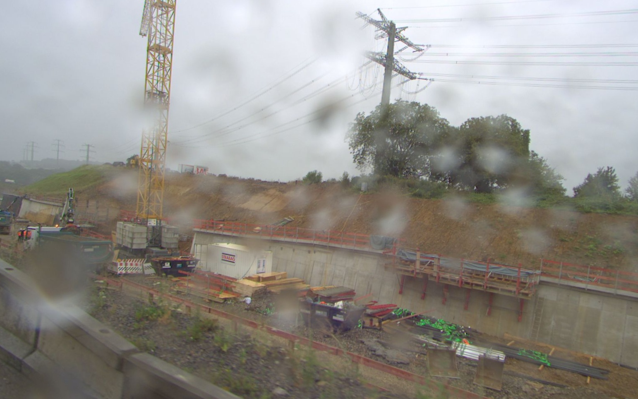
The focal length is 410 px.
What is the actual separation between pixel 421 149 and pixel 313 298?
46445 mm

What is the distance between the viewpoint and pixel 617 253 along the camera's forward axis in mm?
29396

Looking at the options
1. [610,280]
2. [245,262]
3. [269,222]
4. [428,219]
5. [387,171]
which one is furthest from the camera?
[387,171]

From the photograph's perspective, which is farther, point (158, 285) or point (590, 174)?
point (590, 174)

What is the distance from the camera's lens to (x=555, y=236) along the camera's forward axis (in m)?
33.1

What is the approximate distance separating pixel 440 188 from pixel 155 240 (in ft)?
102

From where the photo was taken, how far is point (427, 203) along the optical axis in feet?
144

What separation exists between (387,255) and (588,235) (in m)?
16.4

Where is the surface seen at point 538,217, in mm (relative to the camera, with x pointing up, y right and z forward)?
(-1539, 20132, 36232)

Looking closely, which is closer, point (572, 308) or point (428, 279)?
point (572, 308)

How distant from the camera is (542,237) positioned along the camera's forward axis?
109ft

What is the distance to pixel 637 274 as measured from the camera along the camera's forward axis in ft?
77.6

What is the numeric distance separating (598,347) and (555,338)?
8.14ft

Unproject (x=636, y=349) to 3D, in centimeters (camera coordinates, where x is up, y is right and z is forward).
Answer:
(-878, 1928, 2327)

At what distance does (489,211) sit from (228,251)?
2503 cm

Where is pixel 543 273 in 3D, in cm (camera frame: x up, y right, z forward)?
(-488, 1541, 2689)

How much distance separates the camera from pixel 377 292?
3467cm

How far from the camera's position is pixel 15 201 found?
6518mm

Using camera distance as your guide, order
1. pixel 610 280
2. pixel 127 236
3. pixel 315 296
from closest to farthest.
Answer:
pixel 315 296 < pixel 610 280 < pixel 127 236

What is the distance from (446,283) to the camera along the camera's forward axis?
101 ft

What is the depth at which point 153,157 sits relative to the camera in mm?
38877

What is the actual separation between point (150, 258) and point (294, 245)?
13.6m

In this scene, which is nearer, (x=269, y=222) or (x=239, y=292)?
(x=239, y=292)
